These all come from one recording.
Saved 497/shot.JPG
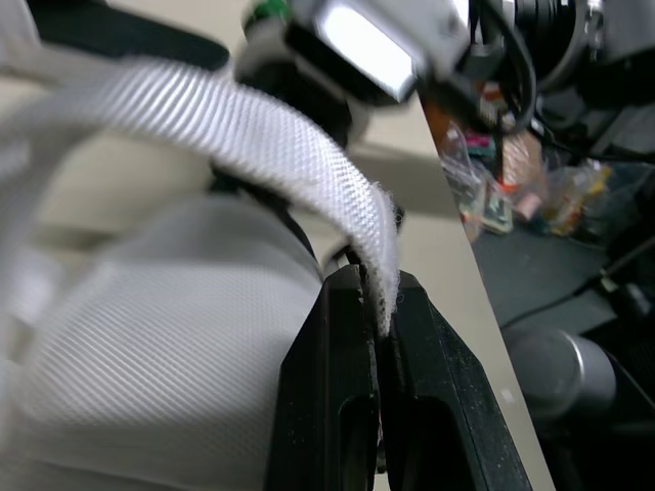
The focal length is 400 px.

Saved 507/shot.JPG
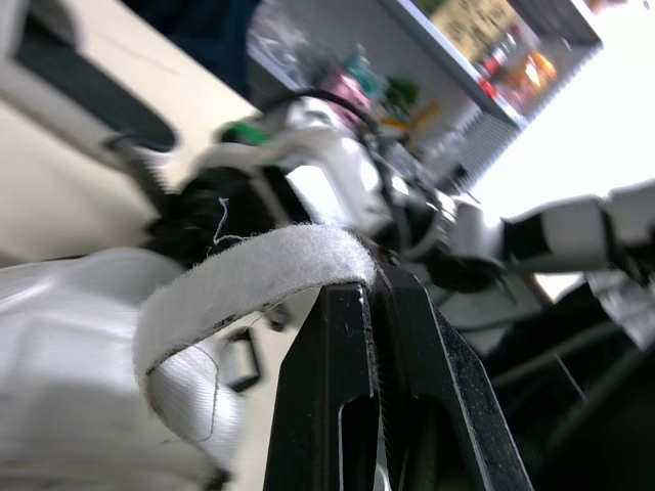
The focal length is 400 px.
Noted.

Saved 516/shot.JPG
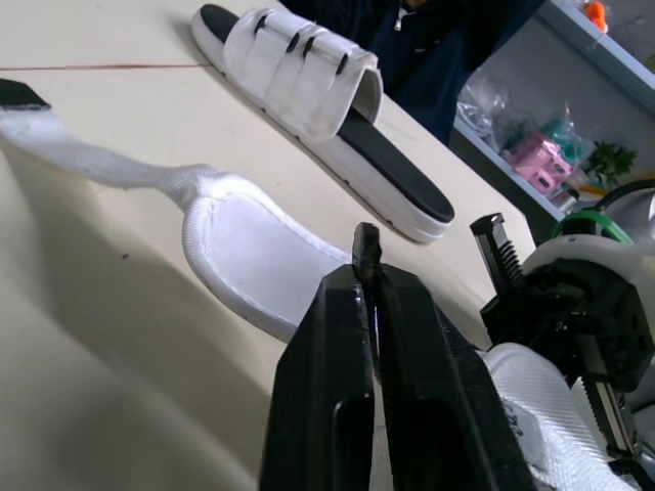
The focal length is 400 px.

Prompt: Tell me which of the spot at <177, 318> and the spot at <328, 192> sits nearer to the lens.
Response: The spot at <177, 318>

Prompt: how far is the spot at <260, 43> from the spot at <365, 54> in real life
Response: 3.0 in

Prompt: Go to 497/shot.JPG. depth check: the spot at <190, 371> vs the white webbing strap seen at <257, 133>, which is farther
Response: The spot at <190, 371>

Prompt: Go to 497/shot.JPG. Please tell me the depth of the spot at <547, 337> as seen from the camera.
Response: 13.6 in

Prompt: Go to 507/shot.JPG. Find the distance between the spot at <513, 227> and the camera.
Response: 13.3 in

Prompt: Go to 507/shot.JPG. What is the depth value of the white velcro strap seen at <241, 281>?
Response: 2.8 in

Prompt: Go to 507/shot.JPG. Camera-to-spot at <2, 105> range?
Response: 10.2 in

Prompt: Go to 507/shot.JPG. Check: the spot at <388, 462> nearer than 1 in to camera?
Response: No

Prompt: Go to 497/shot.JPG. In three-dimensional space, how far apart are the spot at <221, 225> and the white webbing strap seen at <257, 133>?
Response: 3.0 in

